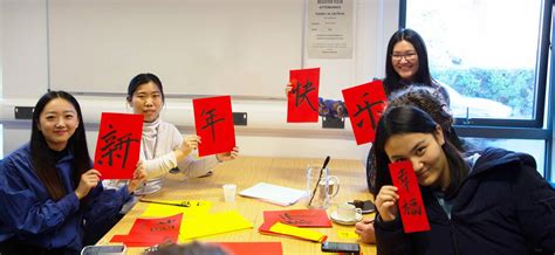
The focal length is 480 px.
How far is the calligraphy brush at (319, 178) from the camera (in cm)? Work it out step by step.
Edges: (329, 155), (307, 205)
Physical size parallel to the image plane ~ 23.1 cm
Size in the image = sqrt((329 - 307)**2 + (205 - 155)**2) = 55 px
Depth = focal length * physical size / size in the image = 480 * 23.1 / 55 = 201.6 cm
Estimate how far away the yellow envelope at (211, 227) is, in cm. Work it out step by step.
Edges: (178, 238), (252, 224)
Physical size parallel to the image plane ~ 27.0 cm
Size in the image = sqrt((252 - 178)**2 + (238 - 224)**2) = 75 px
Depth = focal length * physical size / size in the image = 480 * 27.0 / 75 = 172.8 cm
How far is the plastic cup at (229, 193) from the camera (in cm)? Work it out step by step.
Edges: (229, 183), (229, 202)
Physical size parallel to the image plane ~ 8.0 cm
Size in the image = 202 - 183 = 19 px
Depth = focal length * physical size / size in the image = 480 * 8.0 / 19 = 202.1 cm
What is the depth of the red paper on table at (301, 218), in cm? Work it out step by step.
Edges: (263, 218), (329, 218)
Physical size parallel to the image plane ~ 24.7 cm
Size in the image = 329 - 263 = 66 px
Depth = focal length * physical size / size in the image = 480 * 24.7 / 66 = 179.6 cm
